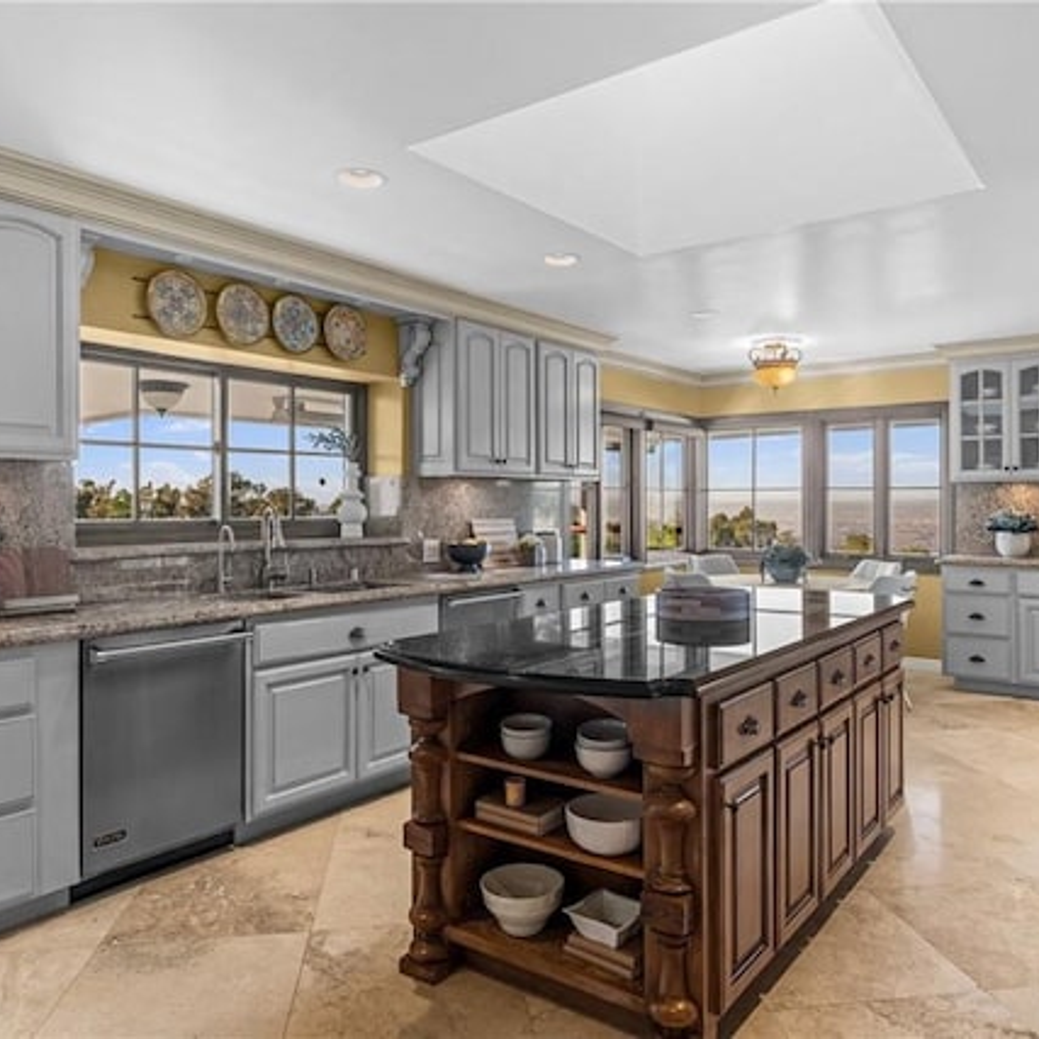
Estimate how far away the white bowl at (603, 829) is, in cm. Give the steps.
Endpoints: (565, 824), (641, 824)
Physical span ≈ 18.5 cm
Span in pixels = 641 - 565 = 76 px
Focal length ≈ 900 px
Distance from the camera = focal length * physical span / span in pixels = 900 * 18.5 / 76 = 219.1 cm
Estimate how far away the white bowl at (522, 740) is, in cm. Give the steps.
Endpoints: (500, 737), (551, 737)
Physical span ≈ 13.4 cm
Span in pixels = 551 - 500 = 51 px
Distance from the camera = focal length * physical span / span in pixels = 900 * 13.4 / 51 = 236.5 cm
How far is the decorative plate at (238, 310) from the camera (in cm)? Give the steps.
Endpoints: (241, 282), (241, 346)
Physical span ≈ 29.1 cm
Span in pixels = 346 - 282 = 64 px
Distance from the camera = focal length * physical span / span in pixels = 900 * 29.1 / 64 = 409.2 cm
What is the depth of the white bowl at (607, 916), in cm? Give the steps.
Endpoints: (564, 911), (641, 911)
Physical span ≈ 19.7 cm
Span in pixels = 641 - 564 = 77 px
Distance from the camera = focal length * physical span / span in pixels = 900 * 19.7 / 77 = 230.3 cm
